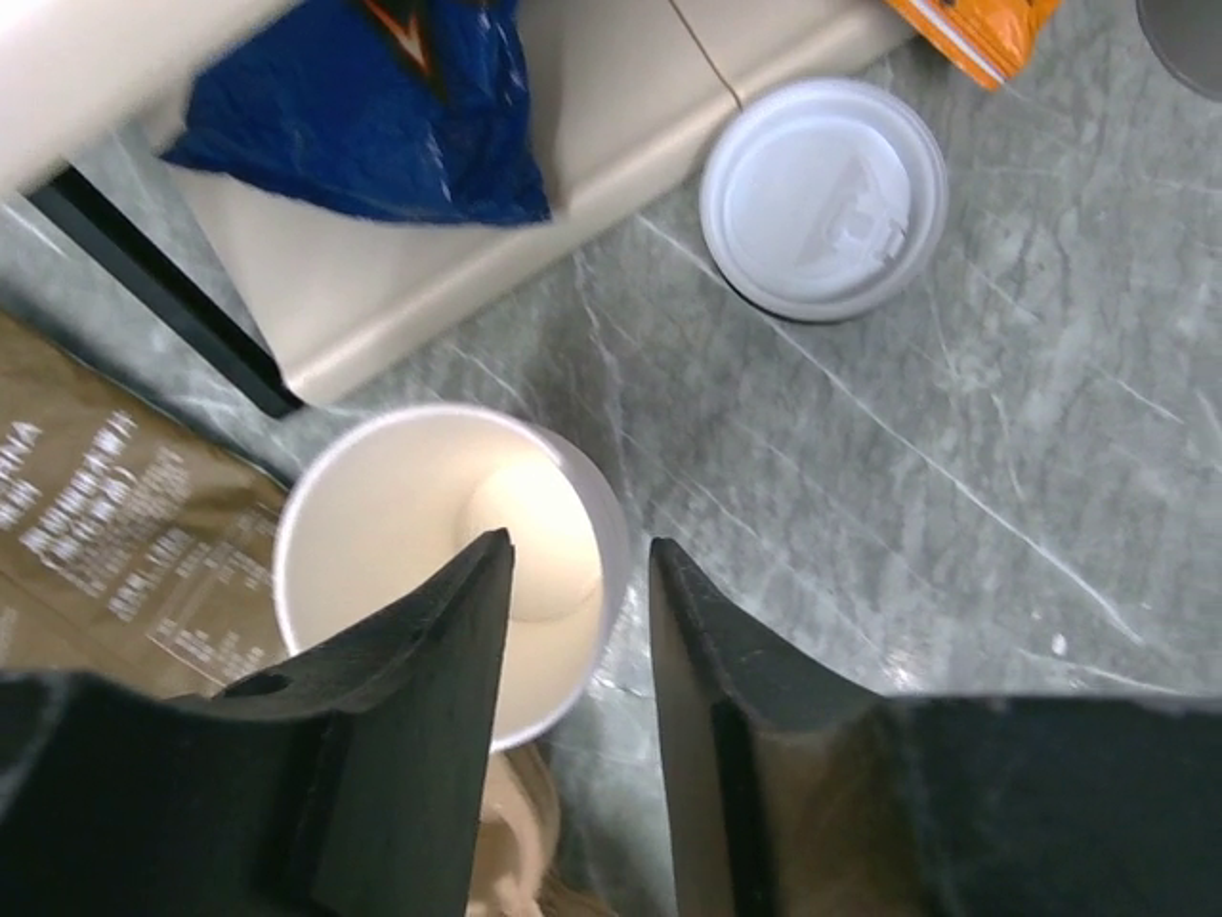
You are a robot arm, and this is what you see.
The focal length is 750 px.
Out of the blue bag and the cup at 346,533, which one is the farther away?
It's the blue bag.
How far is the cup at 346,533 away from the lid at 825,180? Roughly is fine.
23 centimetres
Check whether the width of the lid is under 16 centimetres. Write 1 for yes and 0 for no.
1
